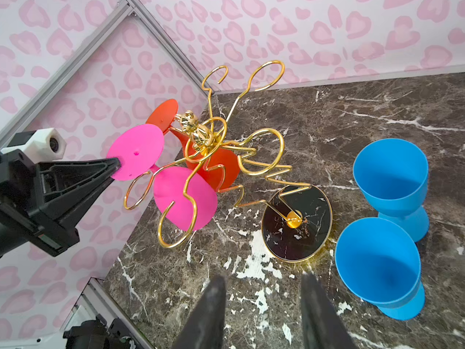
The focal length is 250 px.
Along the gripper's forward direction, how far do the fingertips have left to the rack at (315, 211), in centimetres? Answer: Approx. 31.9 cm
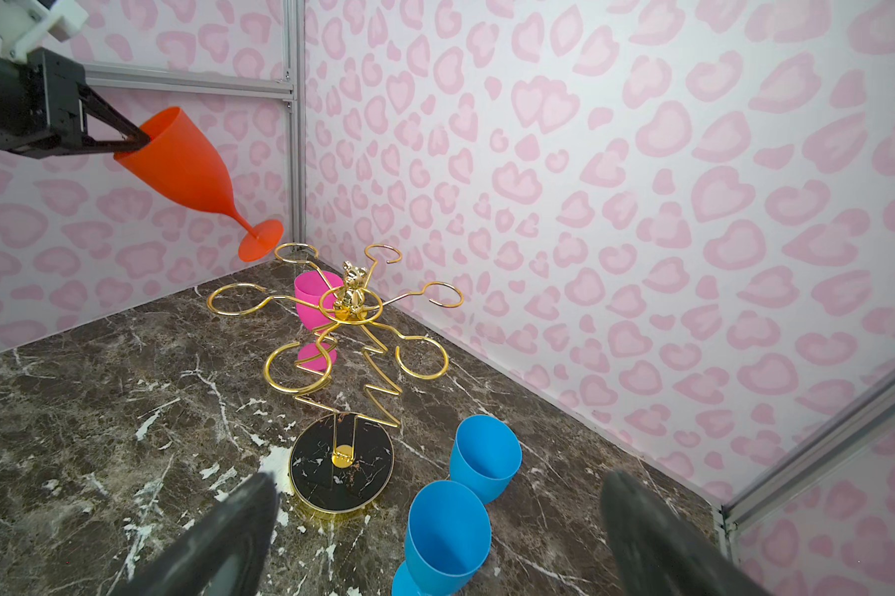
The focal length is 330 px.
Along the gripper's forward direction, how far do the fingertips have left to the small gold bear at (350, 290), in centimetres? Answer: Approx. 25.2 cm
